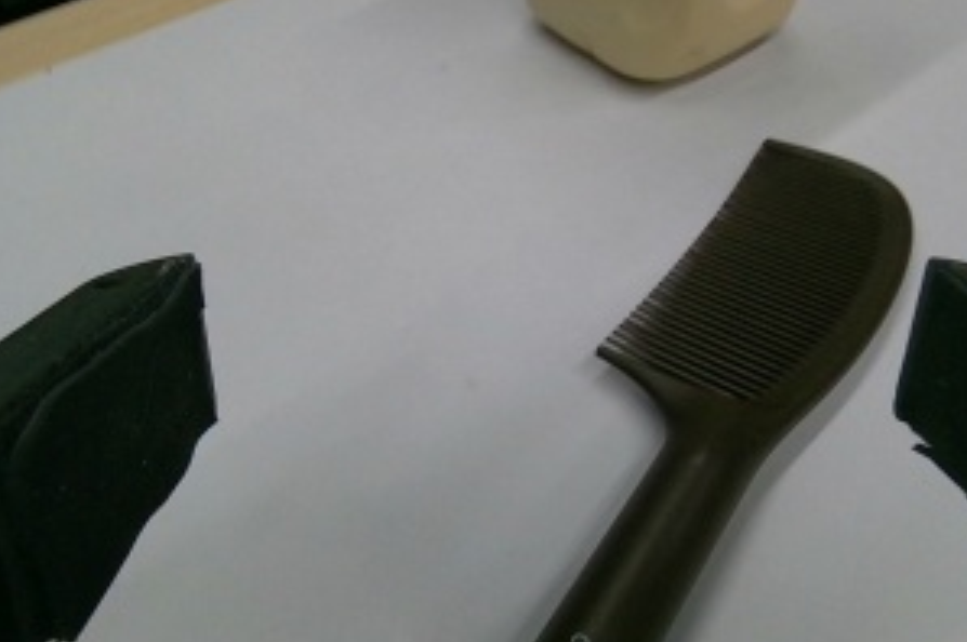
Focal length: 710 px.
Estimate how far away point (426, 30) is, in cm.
28.3
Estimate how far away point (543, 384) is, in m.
0.17
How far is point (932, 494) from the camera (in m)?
0.15
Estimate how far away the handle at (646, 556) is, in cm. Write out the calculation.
Actual size ≈ 1.7 cm
Opposite edges: (610, 533), (689, 584)
Size in the image = √((689 − 610)² + (584 − 533)²) = 94 px
Distance from the camera = focal length × actual size ÷ size in the image = 710 × 1.7 ÷ 94 = 12.8 cm
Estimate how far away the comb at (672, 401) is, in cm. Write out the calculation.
Actual size ≈ 4.4 cm
Opposite edges: (598, 350), (761, 462)
Size in the image = √((761 − 598)² + (462 − 350)²) = 198 px
Distance from the camera = focal length × actual size ÷ size in the image = 710 × 4.4 ÷ 198 = 15.8 cm
